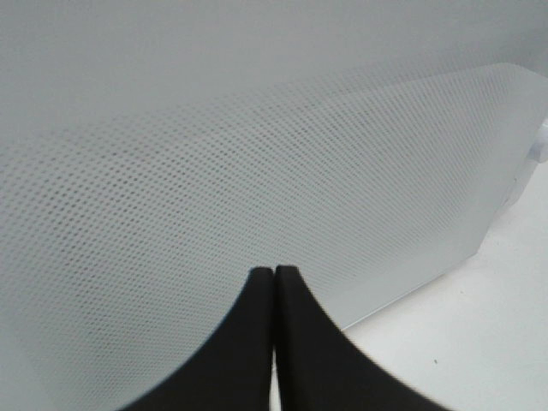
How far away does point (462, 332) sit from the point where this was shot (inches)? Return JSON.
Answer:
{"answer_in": 12.0}
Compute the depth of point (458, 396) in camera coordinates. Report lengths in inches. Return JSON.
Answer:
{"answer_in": 10.5}
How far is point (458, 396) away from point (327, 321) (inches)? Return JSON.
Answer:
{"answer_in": 9.2}
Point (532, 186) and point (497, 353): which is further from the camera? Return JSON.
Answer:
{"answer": "point (532, 186)"}
